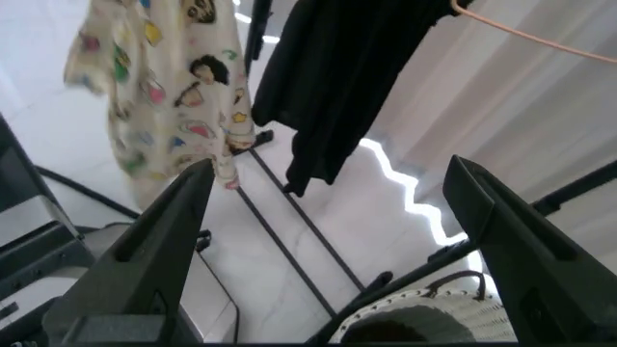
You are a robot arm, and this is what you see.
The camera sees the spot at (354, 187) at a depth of 131 centimeters.
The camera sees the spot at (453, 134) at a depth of 116 centimeters.
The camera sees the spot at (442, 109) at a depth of 112 centimeters.
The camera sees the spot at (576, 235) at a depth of 97 centimeters.
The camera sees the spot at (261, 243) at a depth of 105 centimeters.
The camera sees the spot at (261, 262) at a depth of 102 centimeters.
